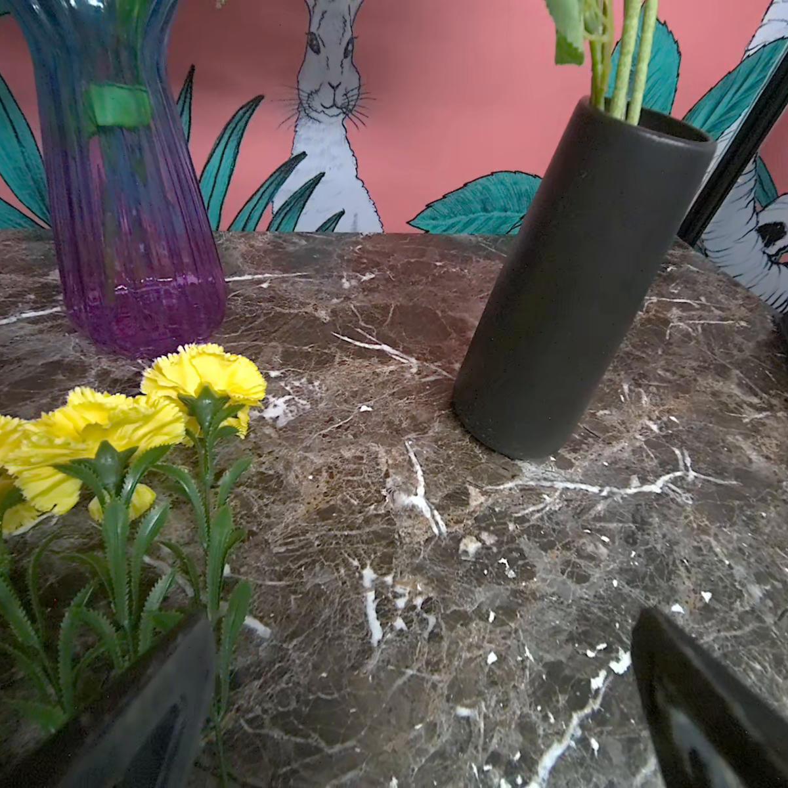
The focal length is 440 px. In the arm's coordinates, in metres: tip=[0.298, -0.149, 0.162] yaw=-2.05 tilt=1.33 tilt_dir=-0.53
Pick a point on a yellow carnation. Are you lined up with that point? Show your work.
Yellow carnation: pixel (200, 365)
Going straight down, the gripper lands at: (346, 778)
Gap right in the picture ≈ -0.112 m
Gap up in the picture ≈ 0.163 m
Picture right, in the arm's axes = (cos(yaw), sin(yaw)) = (cos(-2.05), sin(-2.05)) = (-0.461, -0.887)
Picture up, in the arm's axes = (-sin(yaw), cos(yaw)) = (0.887, -0.461)
Move = gap right × picture right + gap up × picture up = -0.112 × (-0.461, -0.887) + 0.163 × (0.887, -0.461) = (0.196, 0.024) m
Target = tip + move = (0.298, -0.149) + (0.196, 0.024) = (0.494, -0.125) m
Length of the move = √(0.196² + 0.024²) = 0.197 m
Lined up (within 0.02 m)? 0.197 ≥ 0.02, so no
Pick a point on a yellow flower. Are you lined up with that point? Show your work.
Yellow flower: pixel (143, 422)
Going straight down, the gripper lands at: (346, 778)
Gap right in the picture ≈ -0.126 m
Gap up in the picture ≈ 0.123 m
Picture right, in the arm's axes = (cos(yaw), sin(yaw)) = (cos(-2.05), sin(-2.05)) = (-0.461, -0.887)
Picture up, in the arm's axes = (-sin(yaw), cos(yaw)) = (0.887, -0.461)
Move = gap right × picture right + gap up × picture up = -0.126 × (-0.461, -0.887) + 0.123 × (0.887, -0.461) = (0.167, 0.055) m
Target = tip + move = (0.298, -0.149) + (0.167, 0.055) = (0.465, -0.094) m
Length of the move = √(0.167² + 0.055²) = 0.176 m
Lined up (within 0.02 m)? 0.176 ≥ 0.02, so no
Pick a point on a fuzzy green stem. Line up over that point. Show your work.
Fuzzy green stem: pixel (634, 116)
Going straight down, the gripper lands at: (346, 778)
Gap right in the picture ≈ 0.096 m
Gap up in the picture ≈ 0.211 m
Picture right, in the arm's axes = (cos(yaw), sin(yaw)) = (cos(-2.05), sin(-2.05)) = (-0.461, -0.887)
Picture up, in the arm's axes = (-sin(yaw), cos(yaw)) = (0.887, -0.461)
Move = gap right × picture right + gap up × picture up = 0.096 × (-0.461, -0.887) + 0.211 × (0.887, -0.461) = (0.143, -0.182) m
Target = tip + move = (0.298, -0.149) + (0.143, -0.182) = (0.441, -0.331) m
Length of the move = √(0.143² + (-0.182)²) = 0.231 m
Already lined up (within 0.02 m)? 0.231 ≥ 0.02, so no
